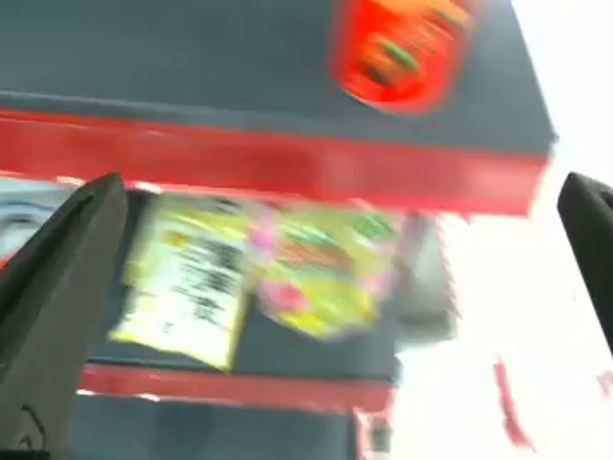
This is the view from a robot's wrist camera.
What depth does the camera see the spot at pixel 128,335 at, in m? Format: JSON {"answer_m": 0.644}
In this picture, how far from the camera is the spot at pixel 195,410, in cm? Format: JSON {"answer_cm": 100.5}
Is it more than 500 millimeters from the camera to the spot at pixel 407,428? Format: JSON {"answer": true}
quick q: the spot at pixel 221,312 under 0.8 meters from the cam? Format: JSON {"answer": true}
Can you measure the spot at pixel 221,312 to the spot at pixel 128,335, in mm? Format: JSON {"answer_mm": 108}
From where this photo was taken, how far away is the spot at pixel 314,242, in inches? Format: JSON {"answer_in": 22.7}
